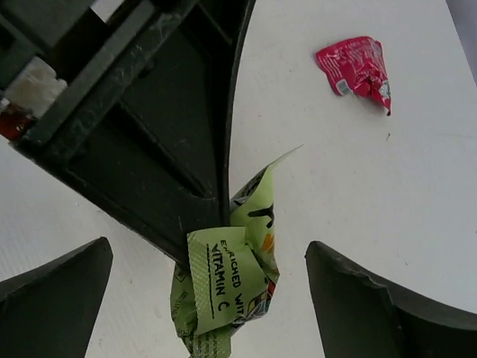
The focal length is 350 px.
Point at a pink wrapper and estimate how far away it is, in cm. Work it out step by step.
Position in the image: (354, 67)
Endpoints: (330, 85), (386, 73)
Apparent size = sqrt((386 - 330)^2 + (85 - 73)^2) = 57 px
Real size ≈ 6.0 cm
Distance from the camera = focal length * real size / apparent size = 350 * 6.0 / 57 = 36.8 cm
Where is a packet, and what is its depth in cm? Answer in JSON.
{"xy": [224, 290], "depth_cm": 13.2}
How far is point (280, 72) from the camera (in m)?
0.366
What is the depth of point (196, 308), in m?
0.128
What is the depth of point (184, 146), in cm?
11.5
